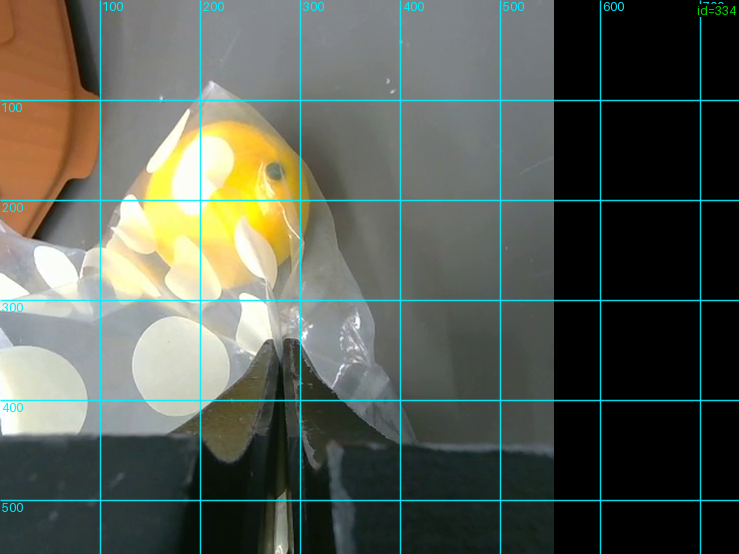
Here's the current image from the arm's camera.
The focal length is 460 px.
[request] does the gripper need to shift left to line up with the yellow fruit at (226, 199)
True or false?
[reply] True.
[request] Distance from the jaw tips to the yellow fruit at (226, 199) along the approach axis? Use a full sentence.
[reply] In the pointing direction, the distance still to close between the jaws and the yellow fruit at (226, 199) is 0.050 metres.
